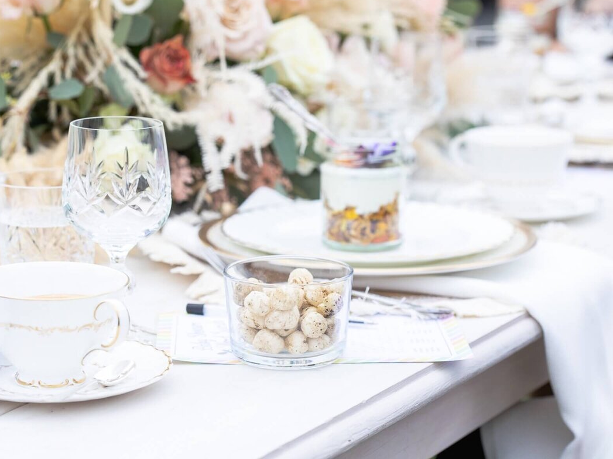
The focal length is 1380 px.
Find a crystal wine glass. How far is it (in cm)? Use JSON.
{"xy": [117, 182], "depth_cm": 95.8}
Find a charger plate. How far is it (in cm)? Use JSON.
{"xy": [437, 266], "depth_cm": 107.2}
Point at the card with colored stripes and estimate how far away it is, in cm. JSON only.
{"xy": [356, 349], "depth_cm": 95.2}
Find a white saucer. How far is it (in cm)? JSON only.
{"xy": [7, 387], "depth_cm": 86.9}
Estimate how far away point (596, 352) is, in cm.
106.5
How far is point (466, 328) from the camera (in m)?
1.00
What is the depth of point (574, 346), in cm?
103.5
